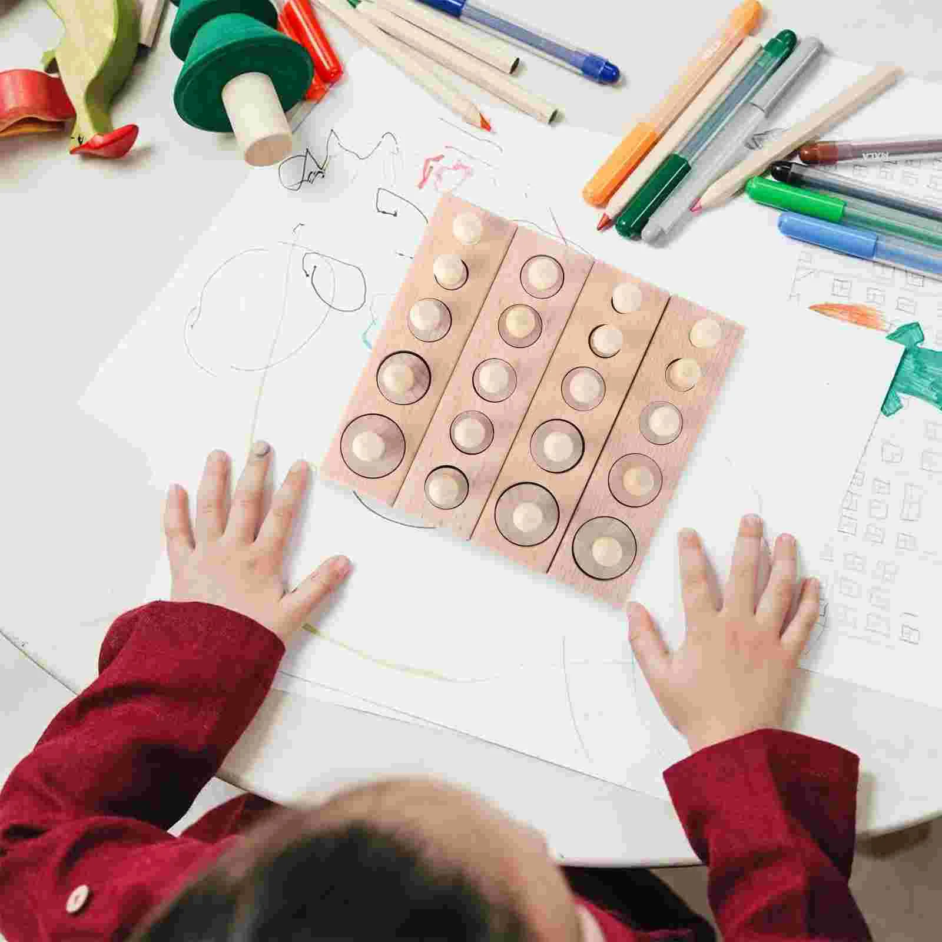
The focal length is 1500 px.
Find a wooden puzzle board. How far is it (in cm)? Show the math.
Location: (530, 400)
Opposite edges: (381, 334), (683, 467)
Size in pixels = √((683 - 381)² + (467 - 334)²) = 330 px
Real size ≈ 18.0 cm
Distance from the camera = focal length × real size / size in pixels = 1500 × 18.0 / 330 = 81.8 cm
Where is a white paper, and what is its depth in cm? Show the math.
Location: (427, 577)
Opposite edges: (195, 249), (817, 544)
Size in pixels = √((817 - 195)² + (544 - 249)²) = 688 px
Real size ≈ 37.6 cm
Distance from the camera = focal length × real size / size in pixels = 1500 × 37.6 / 688 = 82.0 cm
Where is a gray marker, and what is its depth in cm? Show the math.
Location: (730, 141)
Opposite edges: (647, 241), (817, 37)
Size in pixels = √((817 - 647)² + (241 - 37)²) = 266 px
Real size ≈ 14.8 cm
Distance from the camera = focal length × real size / size in pixels = 1500 × 14.8 / 266 = 83.5 cm
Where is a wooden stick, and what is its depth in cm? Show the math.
Location: (802, 133)
Opposite edges: (700, 205), (898, 67)
Size in pixels = √((898 - 700)² + (205 - 67)²) = 241 px
Real size ≈ 13.5 cm
Distance from the camera = focal length × real size / size in pixels = 1500 × 13.5 / 241 = 84.0 cm
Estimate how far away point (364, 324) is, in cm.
83.1
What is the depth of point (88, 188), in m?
0.850
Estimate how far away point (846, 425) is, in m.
0.808
